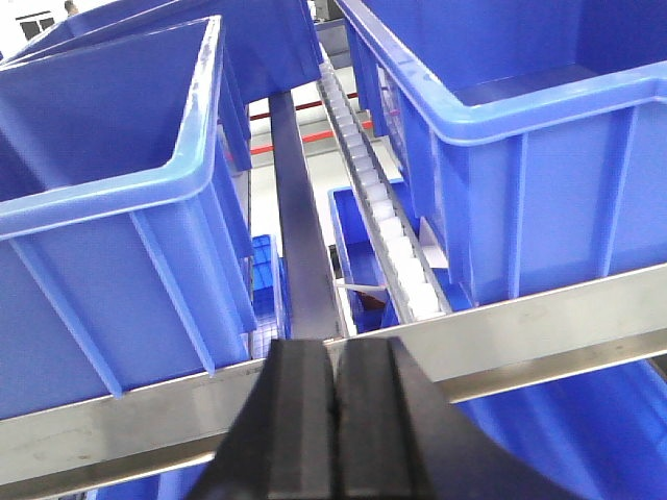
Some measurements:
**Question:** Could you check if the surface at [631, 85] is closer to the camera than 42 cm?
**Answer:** Yes.

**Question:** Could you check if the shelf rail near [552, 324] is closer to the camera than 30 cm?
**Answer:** No.

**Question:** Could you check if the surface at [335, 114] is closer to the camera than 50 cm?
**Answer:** No.

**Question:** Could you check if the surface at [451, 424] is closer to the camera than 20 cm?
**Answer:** Yes.

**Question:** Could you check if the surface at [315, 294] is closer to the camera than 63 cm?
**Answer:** Yes.

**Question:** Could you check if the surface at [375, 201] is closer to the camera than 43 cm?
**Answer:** No.

